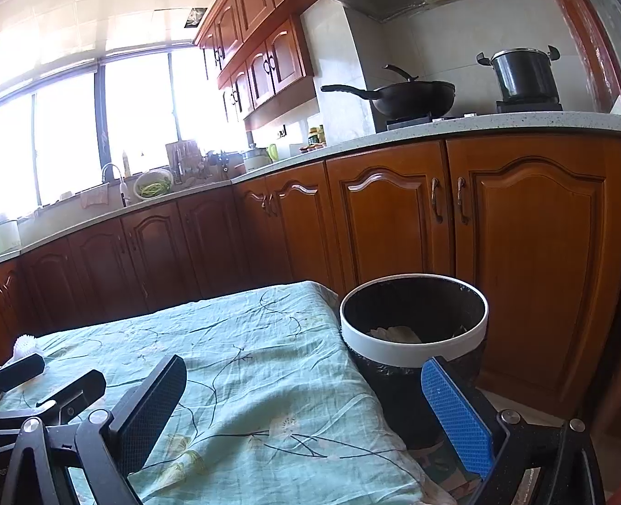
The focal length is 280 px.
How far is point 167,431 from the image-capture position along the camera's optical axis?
0.219 meters

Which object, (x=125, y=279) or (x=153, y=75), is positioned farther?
(x=153, y=75)

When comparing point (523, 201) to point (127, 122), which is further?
point (127, 122)

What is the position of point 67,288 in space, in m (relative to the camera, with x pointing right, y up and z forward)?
(-1.366, -0.171, 1.146)

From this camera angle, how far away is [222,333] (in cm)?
42.6

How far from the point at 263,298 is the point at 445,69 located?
122.9 centimetres

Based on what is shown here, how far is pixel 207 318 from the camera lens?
1.615 ft

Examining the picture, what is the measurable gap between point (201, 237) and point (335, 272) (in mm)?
926

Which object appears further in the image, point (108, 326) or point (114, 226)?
point (114, 226)

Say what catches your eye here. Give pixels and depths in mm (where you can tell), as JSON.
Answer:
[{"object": "foam net", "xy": [26, 344]}, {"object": "bin", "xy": [413, 315], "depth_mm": 445}]

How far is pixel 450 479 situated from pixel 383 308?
0.306 metres

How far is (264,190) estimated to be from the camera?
1.383m

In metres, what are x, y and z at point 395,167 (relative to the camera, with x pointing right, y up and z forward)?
(0.236, 0.236, 0.736)

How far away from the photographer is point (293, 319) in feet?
1.410

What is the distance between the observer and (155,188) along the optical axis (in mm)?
1753

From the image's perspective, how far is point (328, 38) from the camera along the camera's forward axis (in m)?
1.097

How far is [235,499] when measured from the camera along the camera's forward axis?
0.145 m

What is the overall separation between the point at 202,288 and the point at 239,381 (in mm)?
1471
